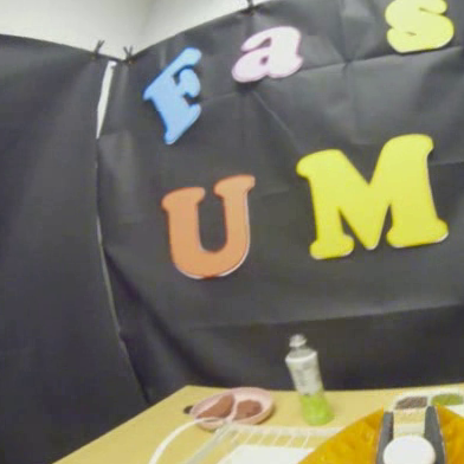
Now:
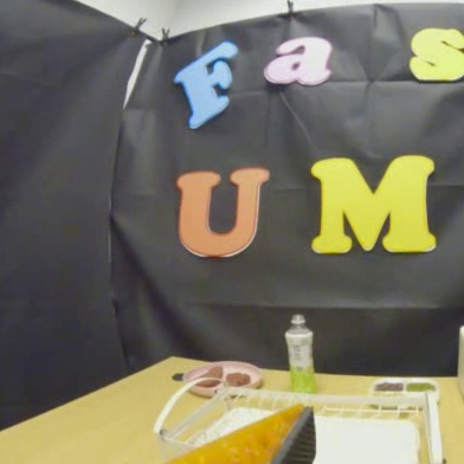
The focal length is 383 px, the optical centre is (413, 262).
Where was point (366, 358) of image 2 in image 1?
[391, 369]
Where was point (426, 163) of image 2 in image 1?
[423, 142]
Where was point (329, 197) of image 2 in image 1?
[321, 195]
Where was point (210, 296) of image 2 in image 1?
[213, 319]
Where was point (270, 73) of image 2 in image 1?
[238, 73]
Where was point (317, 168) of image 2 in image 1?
[304, 165]
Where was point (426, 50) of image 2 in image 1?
[403, 19]
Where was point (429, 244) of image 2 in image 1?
[440, 233]
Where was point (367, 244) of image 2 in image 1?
[370, 242]
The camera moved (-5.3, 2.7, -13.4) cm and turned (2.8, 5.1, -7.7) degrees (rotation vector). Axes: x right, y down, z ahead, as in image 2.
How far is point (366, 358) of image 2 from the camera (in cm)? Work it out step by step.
Match in image 1: (391, 369)
Lens distortion: too large to triangulate
Depth ≈ 105.4 cm
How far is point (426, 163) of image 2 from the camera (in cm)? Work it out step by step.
Match in image 1: (423, 142)
Lens distortion: too large to triangulate
Depth ≈ 108.7 cm
